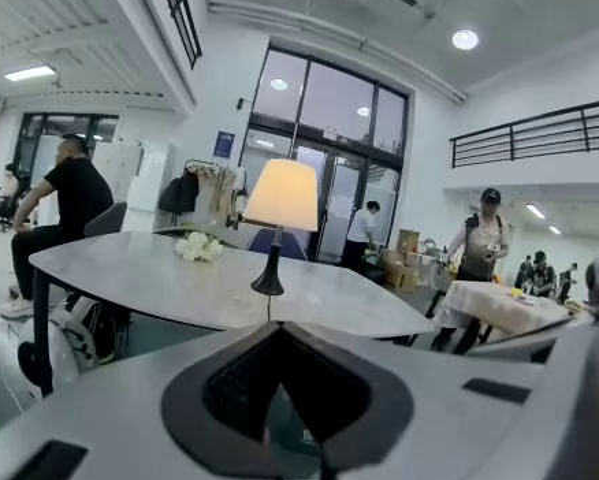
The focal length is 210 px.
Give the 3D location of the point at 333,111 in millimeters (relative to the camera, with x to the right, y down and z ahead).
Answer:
(739, -2610, 3786)

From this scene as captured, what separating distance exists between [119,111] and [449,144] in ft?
23.701

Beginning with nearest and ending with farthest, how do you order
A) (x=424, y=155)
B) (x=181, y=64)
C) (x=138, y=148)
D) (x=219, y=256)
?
(x=219, y=256)
(x=181, y=64)
(x=138, y=148)
(x=424, y=155)

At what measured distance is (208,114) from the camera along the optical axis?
2.984 metres

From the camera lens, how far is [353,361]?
0.232 feet

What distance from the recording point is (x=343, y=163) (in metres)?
4.019

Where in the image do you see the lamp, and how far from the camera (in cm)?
(283,197), 49.2 cm

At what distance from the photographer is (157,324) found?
124.1 centimetres

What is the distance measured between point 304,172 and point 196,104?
369.5cm

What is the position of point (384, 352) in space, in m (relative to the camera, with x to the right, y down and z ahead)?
(0.034, 0.044, 0.076)

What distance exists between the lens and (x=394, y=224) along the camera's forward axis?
14.390ft

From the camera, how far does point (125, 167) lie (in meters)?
2.478

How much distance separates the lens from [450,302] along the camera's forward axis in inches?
49.01

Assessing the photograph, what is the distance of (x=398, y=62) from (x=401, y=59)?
4.72 inches

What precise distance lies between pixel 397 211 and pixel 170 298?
4699 millimetres

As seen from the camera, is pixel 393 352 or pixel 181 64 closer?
pixel 393 352

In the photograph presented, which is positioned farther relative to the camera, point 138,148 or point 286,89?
point 286,89

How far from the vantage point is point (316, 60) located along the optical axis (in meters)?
3.526
